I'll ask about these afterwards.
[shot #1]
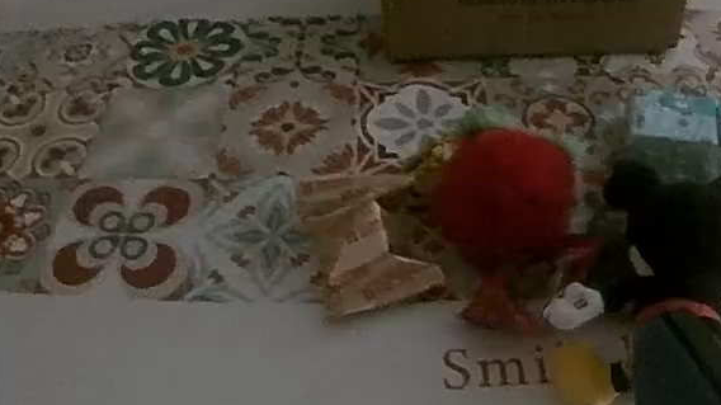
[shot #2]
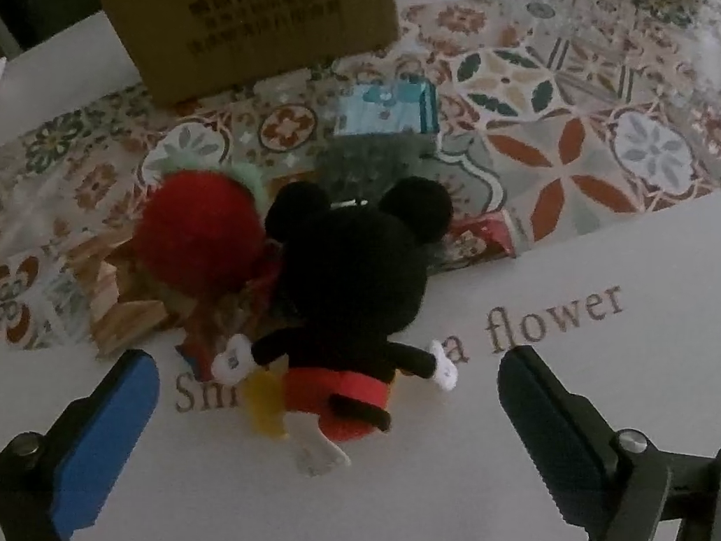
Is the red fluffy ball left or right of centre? left
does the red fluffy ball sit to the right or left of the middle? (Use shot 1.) right
